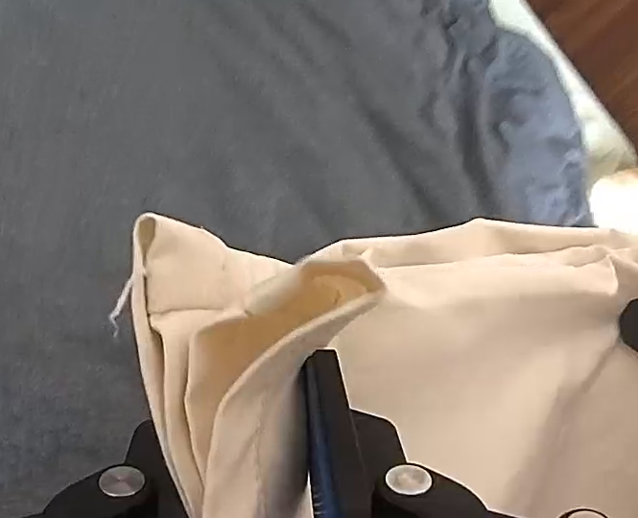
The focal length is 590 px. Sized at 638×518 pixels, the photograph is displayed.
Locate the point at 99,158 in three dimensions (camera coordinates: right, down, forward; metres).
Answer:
(-0.108, -0.049, 0.275)

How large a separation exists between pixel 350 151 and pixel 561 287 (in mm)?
295

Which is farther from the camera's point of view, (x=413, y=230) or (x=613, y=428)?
(x=413, y=230)

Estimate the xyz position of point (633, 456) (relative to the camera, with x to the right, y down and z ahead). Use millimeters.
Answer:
(106, 66, 169)

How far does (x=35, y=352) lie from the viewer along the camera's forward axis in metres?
0.206

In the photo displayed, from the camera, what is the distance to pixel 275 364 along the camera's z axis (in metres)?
0.105

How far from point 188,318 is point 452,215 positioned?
1.272 ft

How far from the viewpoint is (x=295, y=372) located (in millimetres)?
110

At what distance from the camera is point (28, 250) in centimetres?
22.4

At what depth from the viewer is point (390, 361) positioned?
13.6 centimetres

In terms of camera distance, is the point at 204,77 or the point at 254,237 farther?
the point at 204,77

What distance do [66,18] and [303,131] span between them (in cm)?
18.1

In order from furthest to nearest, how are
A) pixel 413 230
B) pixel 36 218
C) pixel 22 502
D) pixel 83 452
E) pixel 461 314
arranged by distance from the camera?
pixel 413 230
pixel 36 218
pixel 83 452
pixel 22 502
pixel 461 314

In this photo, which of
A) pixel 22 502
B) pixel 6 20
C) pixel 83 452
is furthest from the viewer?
pixel 6 20

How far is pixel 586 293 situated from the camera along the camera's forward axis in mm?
168

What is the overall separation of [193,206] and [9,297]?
11.7cm

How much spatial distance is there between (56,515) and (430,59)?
66.2 cm

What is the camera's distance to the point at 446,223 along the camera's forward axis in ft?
1.525

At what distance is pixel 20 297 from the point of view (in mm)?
212

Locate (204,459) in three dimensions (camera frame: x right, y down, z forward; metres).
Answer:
(-0.019, 0.034, 0.094)

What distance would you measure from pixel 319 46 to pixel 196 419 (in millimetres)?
461

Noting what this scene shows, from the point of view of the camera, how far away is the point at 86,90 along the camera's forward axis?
11.43 inches

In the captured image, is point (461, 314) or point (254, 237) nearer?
point (461, 314)
